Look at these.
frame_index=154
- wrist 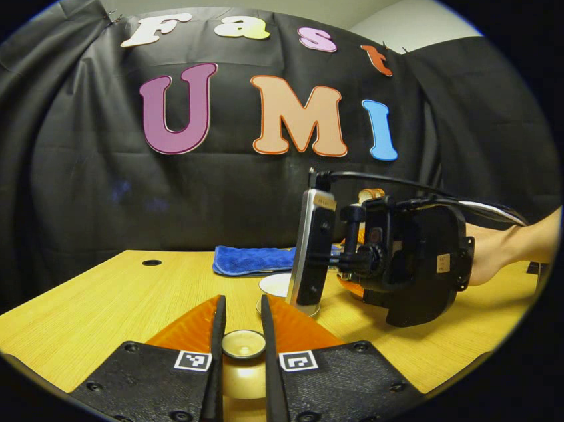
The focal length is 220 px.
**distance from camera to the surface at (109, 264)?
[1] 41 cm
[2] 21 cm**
1

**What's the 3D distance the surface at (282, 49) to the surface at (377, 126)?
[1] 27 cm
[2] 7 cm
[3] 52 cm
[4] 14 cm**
3

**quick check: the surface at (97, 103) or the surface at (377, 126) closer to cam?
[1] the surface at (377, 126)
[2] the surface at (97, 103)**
2

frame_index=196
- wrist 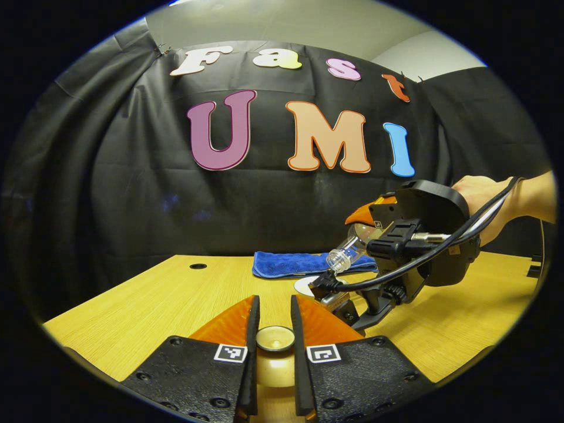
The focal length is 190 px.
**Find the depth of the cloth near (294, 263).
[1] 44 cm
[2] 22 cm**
1

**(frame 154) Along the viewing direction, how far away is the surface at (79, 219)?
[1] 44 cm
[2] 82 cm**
1

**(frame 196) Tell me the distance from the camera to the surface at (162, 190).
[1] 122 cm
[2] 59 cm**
2

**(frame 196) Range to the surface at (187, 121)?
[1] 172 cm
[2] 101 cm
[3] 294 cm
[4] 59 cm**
4

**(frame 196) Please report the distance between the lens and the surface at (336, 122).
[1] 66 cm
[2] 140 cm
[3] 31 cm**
1

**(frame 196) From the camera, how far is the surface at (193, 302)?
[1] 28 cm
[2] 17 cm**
1

